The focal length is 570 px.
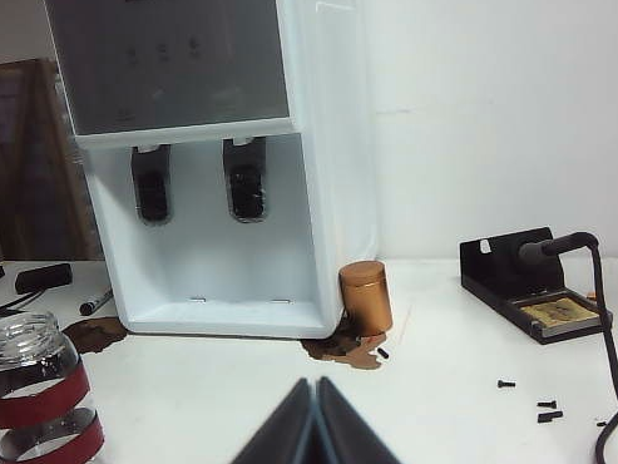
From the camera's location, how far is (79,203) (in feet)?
7.296

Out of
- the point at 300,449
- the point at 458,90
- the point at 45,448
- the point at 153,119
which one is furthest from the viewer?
the point at 458,90

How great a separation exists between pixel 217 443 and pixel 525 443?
8.88 inches

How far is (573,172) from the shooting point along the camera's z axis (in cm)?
69.5

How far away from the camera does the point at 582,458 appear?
1.253 ft

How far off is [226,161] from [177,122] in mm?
57

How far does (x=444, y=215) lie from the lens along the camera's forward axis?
29.74 inches

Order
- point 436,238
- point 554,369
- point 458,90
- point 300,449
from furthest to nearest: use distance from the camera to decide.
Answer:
point 436,238
point 458,90
point 554,369
point 300,449

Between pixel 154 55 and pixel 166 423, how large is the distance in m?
0.319

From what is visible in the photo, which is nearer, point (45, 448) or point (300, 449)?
point (300, 449)

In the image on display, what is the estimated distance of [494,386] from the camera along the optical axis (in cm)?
47.0

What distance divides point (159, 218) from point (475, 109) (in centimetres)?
40.0

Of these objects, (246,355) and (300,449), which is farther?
(246,355)

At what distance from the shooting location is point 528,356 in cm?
50.8

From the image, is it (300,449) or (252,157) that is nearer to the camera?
(300,449)

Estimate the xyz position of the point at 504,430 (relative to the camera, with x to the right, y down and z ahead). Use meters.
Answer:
(0.143, 0.145, 0.417)

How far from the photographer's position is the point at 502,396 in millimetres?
456

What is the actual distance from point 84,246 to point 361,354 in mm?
2005

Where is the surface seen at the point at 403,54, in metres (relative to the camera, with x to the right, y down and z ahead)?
(0.115, -0.217, 0.707)

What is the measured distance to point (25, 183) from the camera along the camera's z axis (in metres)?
2.259

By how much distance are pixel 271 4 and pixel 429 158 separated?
1.107ft

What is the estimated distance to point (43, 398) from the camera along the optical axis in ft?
1.144

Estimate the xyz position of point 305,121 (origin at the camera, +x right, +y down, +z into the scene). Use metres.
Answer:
(-0.003, -0.098, 0.507)
